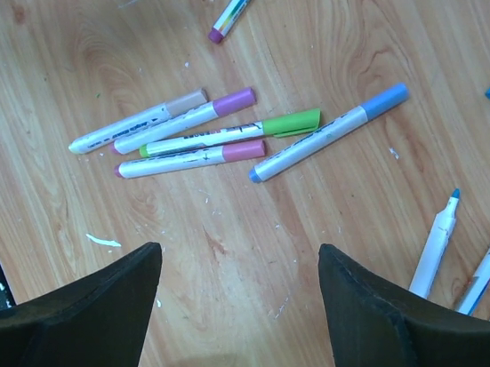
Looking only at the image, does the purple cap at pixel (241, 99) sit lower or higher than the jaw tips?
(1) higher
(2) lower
(1)
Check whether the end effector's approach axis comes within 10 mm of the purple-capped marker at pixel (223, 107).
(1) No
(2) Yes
(1)
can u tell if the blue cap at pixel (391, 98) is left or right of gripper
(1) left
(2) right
(2)
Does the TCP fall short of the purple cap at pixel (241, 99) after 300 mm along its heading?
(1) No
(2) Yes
(1)
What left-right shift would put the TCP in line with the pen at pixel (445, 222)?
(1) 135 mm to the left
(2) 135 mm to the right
(2)
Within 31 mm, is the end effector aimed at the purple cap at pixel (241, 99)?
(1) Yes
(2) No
(1)
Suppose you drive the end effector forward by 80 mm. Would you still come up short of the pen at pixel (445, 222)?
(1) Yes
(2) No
(2)
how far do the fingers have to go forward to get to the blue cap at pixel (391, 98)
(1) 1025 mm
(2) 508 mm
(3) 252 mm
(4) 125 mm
(4)
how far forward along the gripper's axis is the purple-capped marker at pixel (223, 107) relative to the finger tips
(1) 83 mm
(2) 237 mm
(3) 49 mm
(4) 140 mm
(4)
